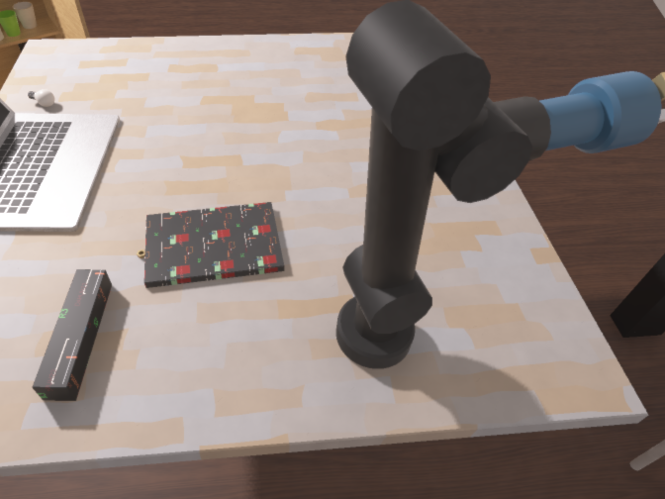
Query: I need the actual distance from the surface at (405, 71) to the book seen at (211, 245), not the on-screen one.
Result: Roughly 20.2 inches
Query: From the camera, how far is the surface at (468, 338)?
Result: Roughly 28.7 inches
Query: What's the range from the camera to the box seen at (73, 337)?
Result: Roughly 25.0 inches
